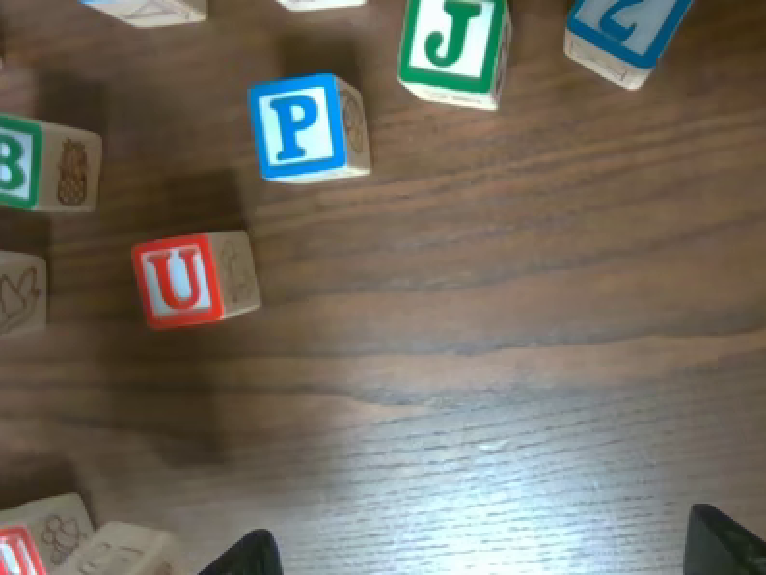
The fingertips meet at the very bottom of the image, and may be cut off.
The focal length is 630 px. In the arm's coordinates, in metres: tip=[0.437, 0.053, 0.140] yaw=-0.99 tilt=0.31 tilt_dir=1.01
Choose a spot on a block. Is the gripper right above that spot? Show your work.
Block: pixel (31, 159)
Spot straight below the gripper: (517, 377)
Offset right in the picture: about -0.169 m
Offset up in the picture: about 0.079 m
Picture right, in the arm's axes = (cos(yaw), sin(yaw)) = (cos(-0.99), sin(-0.99)) = (0.549, -0.836)
Picture up, in the arm's axes = (-sin(yaw), cos(yaw)) = (0.836, 0.549)
Move = offset right * picture right + offset up * picture up = -0.169 * (0.549, -0.836) + 0.079 * (0.836, 0.549) = (-0.027, 0.185) m
Goal = tip + move = (0.437, 0.053) + (-0.027, 0.185) = (0.410, 0.238) m
Distance to move = sqrt((-0.027)^2 + 0.185^2) = 0.187 m
Lined up (within 0.02 m)? 0.187 >= 0.02, so no
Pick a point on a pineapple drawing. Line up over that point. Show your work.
Pineapple drawing: pixel (74, 161)
Spot straight below the gripper: (517, 377)
Offset right in the picture: about -0.166 m
Offset up in the picture: about 0.080 m
Picture right, in the arm's axes = (cos(yaw), sin(yaw)) = (cos(-0.99), sin(-0.99)) = (0.549, -0.836)
Picture up, in the arm's axes = (-sin(yaw), cos(yaw)) = (0.836, 0.549)
Move = offset right * picture right + offset up * picture up = -0.166 * (0.549, -0.836) + 0.080 * (0.836, 0.549) = (-0.024, 0.183) m
Goal = tip + move = (0.437, 0.053) + (-0.024, 0.183) = (0.413, 0.236) m
Distance to move = sqrt((-0.024)^2 + 0.183^2) = 0.185 m
Lined up already (within 0.02 m)? 0.185 >= 0.02, so no
